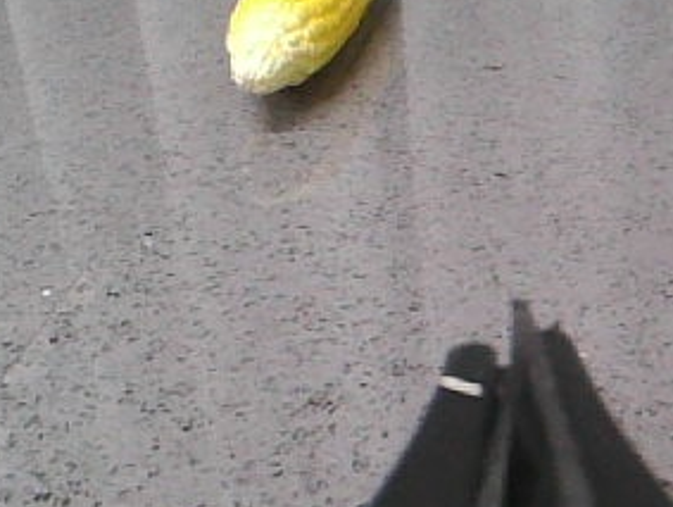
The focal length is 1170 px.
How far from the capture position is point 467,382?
0.10 meters

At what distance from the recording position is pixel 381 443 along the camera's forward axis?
278 millimetres

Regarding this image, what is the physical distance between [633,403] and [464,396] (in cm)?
19.0

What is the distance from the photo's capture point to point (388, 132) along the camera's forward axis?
0.44 meters

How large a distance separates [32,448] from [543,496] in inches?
8.89

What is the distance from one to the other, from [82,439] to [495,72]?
0.26 m

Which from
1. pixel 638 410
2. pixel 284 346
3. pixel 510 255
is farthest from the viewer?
pixel 510 255

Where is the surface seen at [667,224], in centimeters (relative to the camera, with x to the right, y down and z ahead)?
(10.2, -0.8, 35.5)

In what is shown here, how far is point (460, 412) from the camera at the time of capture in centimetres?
9.8

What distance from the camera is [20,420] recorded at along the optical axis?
30.6cm

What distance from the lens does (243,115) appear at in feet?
1.55

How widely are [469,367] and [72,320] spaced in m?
0.25

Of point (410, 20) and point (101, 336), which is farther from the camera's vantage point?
point (410, 20)

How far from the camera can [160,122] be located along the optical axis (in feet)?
1.55

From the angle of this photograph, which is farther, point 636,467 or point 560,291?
point 560,291

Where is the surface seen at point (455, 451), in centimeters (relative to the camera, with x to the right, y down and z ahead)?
(0.9, 1.5, 9.2)

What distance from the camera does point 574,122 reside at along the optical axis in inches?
17.04

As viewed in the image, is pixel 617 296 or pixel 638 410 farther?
pixel 617 296

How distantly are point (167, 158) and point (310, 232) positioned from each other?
0.289 ft

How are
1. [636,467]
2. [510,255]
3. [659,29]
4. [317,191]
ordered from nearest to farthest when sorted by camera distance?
[636,467], [510,255], [317,191], [659,29]

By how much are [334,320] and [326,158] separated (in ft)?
0.36

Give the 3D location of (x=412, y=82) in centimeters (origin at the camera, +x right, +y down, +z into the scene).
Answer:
(3.1, -7.2, 48.9)

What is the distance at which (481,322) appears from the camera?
31.9cm
